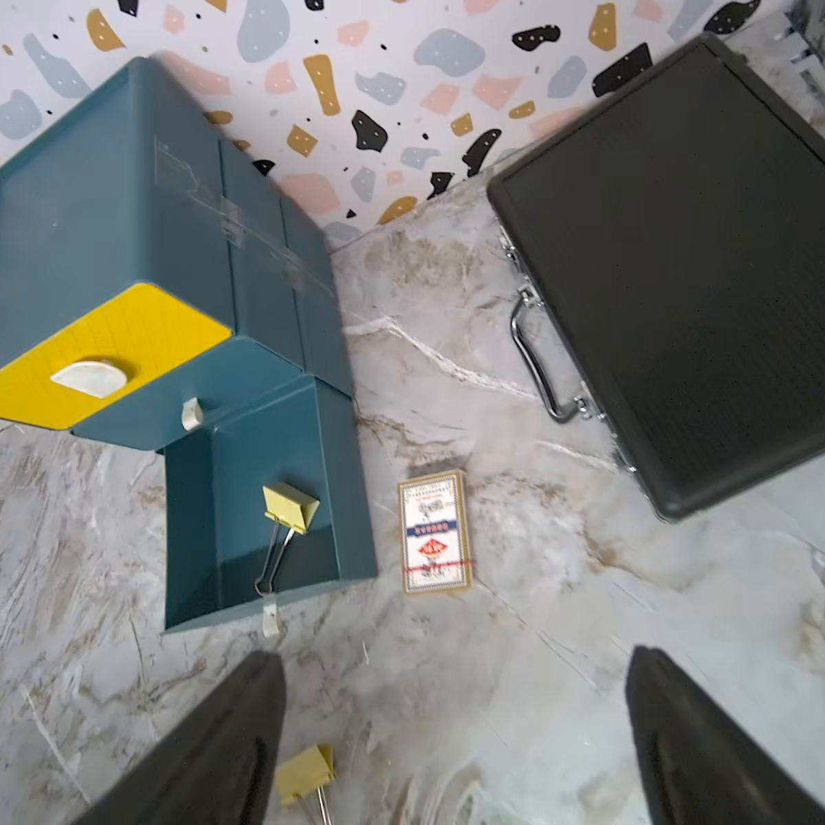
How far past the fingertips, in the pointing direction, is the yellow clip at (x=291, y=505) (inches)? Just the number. 11.3
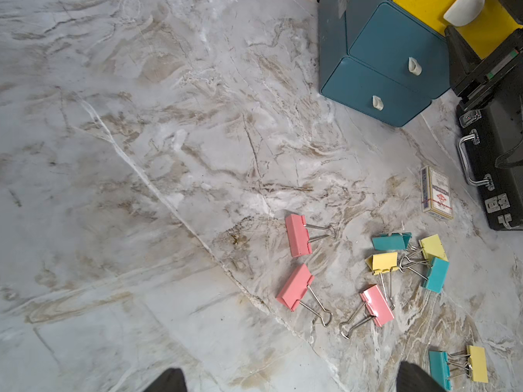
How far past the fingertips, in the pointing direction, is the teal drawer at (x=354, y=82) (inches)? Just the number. 16.0
